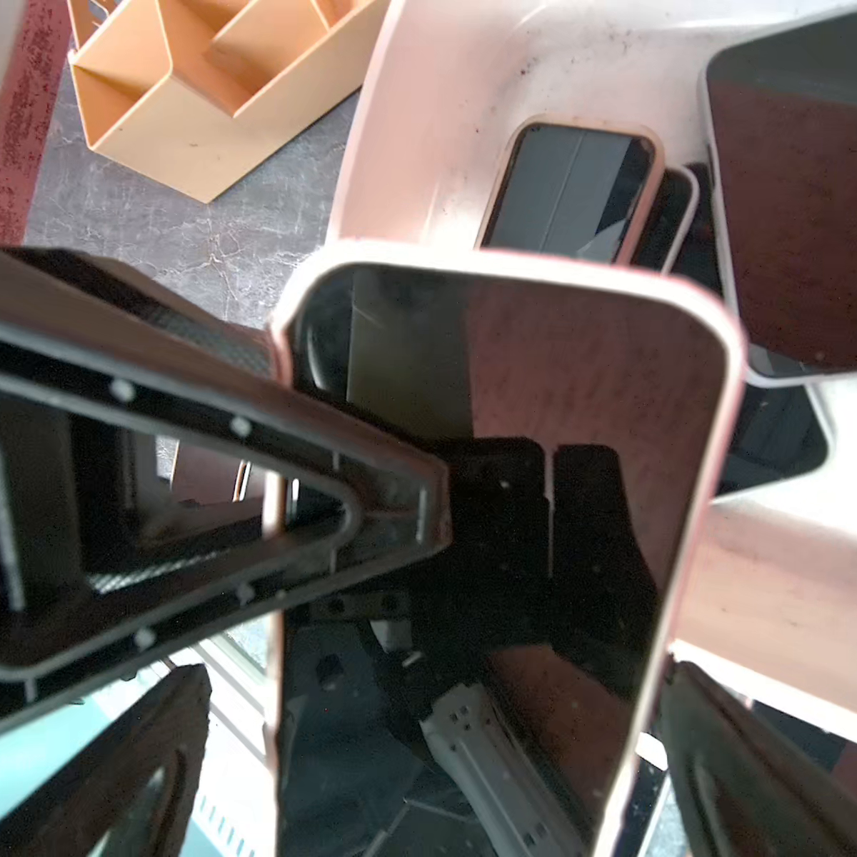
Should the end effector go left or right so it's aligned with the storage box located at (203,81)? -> left
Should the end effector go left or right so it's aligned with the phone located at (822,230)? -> right
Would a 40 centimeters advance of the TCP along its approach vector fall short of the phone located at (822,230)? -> no
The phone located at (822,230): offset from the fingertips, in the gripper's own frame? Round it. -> 17 centimeters to the right, 6 centimeters up, 16 centimeters forward
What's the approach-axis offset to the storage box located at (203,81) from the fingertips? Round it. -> 29 centimeters
